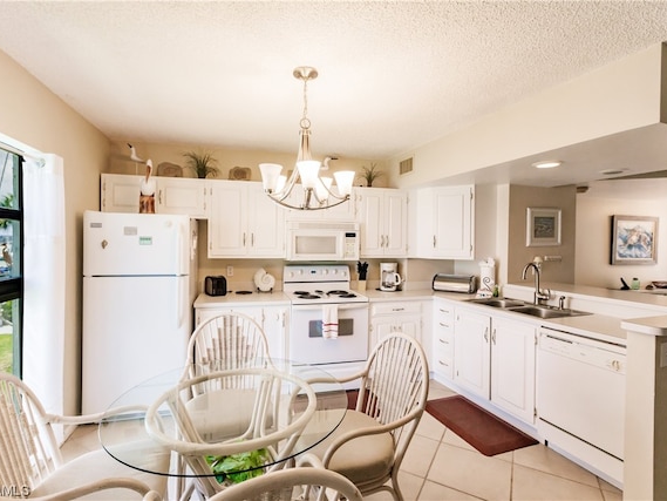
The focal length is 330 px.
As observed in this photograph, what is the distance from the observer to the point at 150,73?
6.57 ft

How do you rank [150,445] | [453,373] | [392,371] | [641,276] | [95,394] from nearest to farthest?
[150,445] < [392,371] < [95,394] < [453,373] < [641,276]

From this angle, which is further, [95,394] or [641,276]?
[641,276]

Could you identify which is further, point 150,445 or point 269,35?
point 269,35

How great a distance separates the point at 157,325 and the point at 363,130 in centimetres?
247

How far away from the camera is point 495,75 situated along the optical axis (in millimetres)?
2028

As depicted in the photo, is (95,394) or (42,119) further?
(95,394)

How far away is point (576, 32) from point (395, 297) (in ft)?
8.37

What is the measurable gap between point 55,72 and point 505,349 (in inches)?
147

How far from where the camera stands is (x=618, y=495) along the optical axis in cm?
197

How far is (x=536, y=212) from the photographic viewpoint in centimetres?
359

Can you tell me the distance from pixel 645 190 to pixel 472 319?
12.2ft

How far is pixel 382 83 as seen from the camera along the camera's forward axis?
2.14 metres

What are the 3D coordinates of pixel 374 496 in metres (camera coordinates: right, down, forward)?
(0.24, 1.45, 1.95)

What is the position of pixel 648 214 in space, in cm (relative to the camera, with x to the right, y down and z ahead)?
(545, -63, 584)

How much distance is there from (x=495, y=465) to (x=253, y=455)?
5.76 feet

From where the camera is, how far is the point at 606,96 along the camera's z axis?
1.92 meters

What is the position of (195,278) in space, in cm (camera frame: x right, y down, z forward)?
(-142, 29, 336)

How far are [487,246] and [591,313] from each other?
3.90ft

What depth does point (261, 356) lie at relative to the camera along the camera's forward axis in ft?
8.35

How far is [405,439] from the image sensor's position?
1.57 meters

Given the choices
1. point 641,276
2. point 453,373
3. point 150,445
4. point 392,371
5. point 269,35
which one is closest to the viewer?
point 150,445

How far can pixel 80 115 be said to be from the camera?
2655mm
